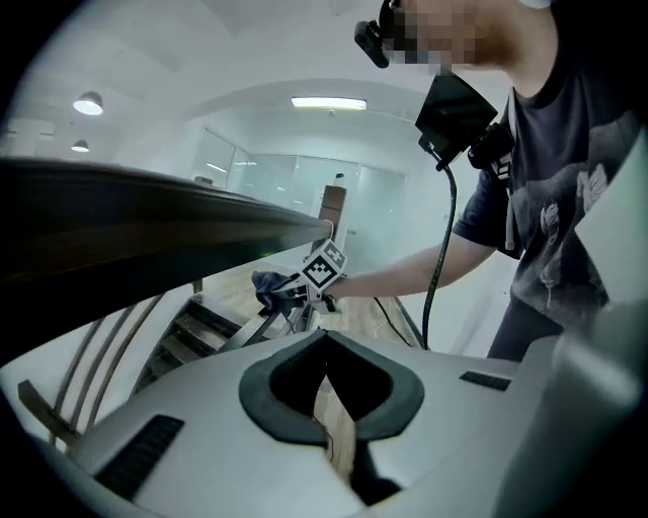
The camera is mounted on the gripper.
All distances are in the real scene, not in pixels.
Point column 353, row 228 and point column 383, row 240 sit about 59 centimetres from each other.
Looking through the camera, point column 293, row 182 is about 273 centimetres away.
The depth at point column 383, row 240 is 270 centimetres.
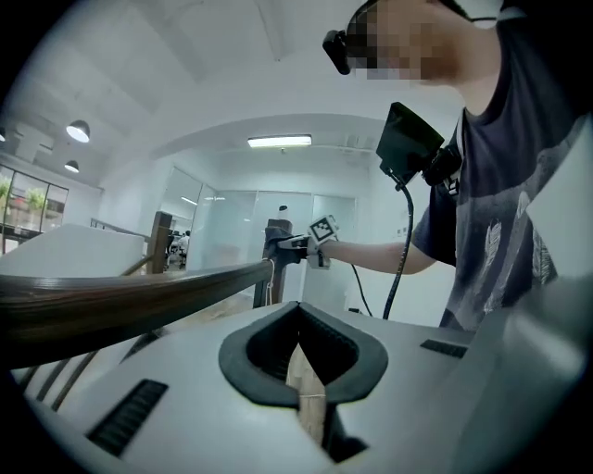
Point column 258, row 271 and point column 339, row 179 sit about 269 centimetres from each other.
Looking through the camera, point column 182, row 259 is about 365 centimetres away.
The depth at point column 268, row 170 is 285 centimetres.
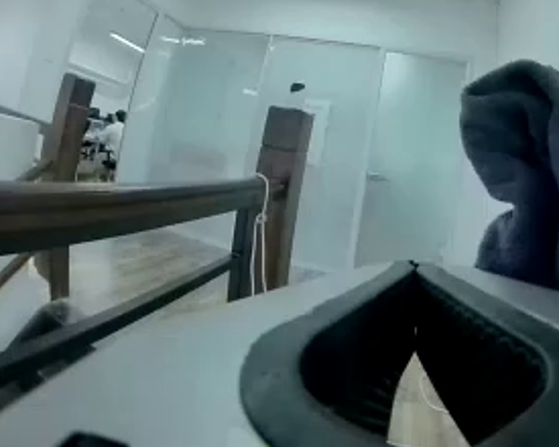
Point column 133, row 122 and point column 364, row 68 sit about 249 centimetres from each other.
Looking through the camera, point column 133, row 122 is about 331 centimetres away.
The depth at point column 297, row 49 is 280 centimetres.
